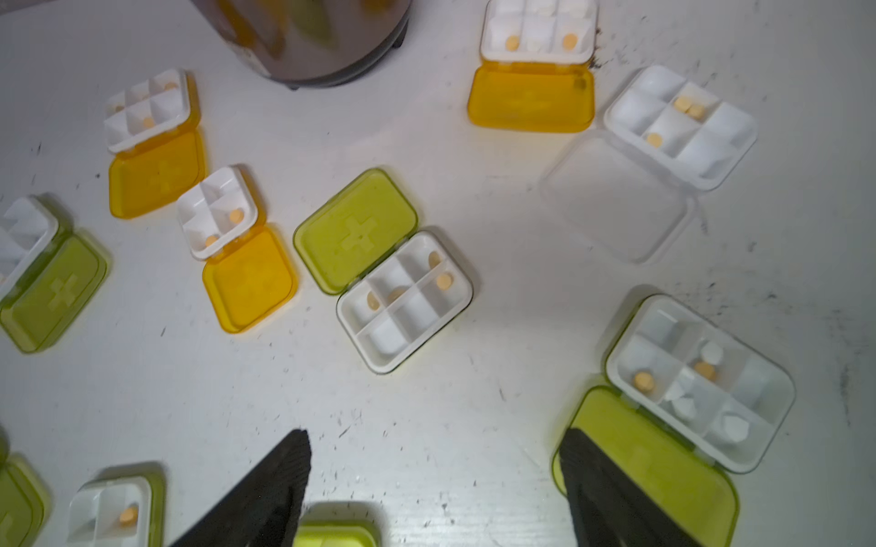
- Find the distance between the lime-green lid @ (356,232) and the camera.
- 0.267 metres
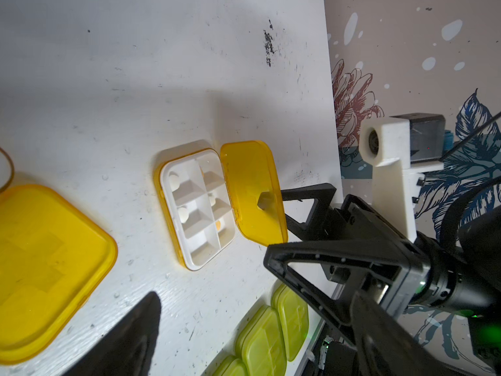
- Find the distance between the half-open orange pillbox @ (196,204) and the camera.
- 0.219 metres
